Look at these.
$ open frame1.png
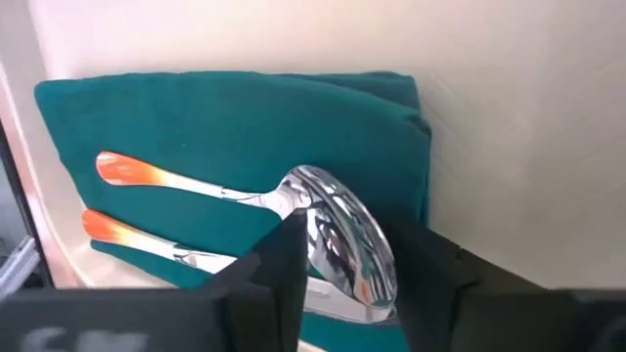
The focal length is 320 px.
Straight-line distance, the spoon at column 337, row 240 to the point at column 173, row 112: 9.4 cm.
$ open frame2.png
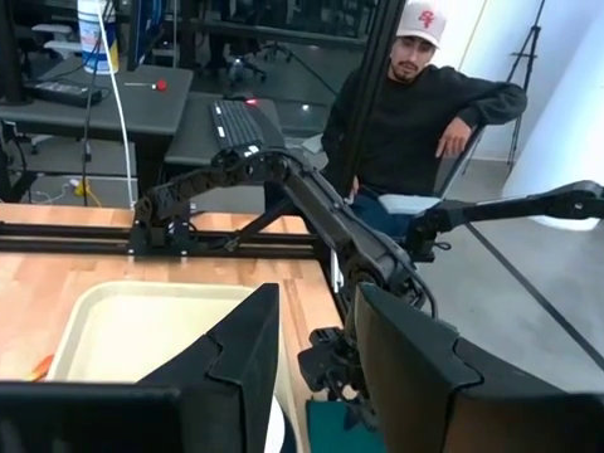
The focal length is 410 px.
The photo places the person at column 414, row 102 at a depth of 157.5 cm.
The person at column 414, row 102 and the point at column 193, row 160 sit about 90.0 cm from each other.
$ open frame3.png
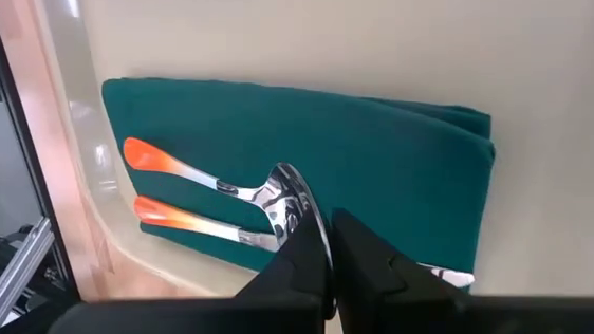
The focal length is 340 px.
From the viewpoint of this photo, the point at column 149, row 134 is 21.8 cm away.
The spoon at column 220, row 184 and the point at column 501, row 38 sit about 15.4 cm from each other.
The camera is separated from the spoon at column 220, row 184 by 20.2 cm.
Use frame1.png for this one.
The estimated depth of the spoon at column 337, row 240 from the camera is 9.8 cm.
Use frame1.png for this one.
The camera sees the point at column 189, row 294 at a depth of 3.5 cm.
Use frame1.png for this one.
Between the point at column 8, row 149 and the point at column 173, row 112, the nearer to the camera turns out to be the point at column 173, row 112.
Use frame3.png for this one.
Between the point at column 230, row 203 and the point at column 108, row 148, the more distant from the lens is the point at column 108, row 148.
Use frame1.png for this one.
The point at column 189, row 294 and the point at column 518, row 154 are 9.2 cm apart.
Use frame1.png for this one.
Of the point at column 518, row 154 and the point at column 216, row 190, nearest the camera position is the point at column 518, row 154.
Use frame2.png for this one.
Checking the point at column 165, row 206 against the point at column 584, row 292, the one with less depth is the point at column 165, row 206.
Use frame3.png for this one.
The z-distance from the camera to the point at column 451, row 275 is 14.6 cm.
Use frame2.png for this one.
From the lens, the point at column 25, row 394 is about 3.3 cm away.
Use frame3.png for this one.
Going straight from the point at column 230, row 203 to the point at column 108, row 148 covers 14.1 cm.
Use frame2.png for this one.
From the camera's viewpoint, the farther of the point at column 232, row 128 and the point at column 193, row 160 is the point at column 232, row 128.
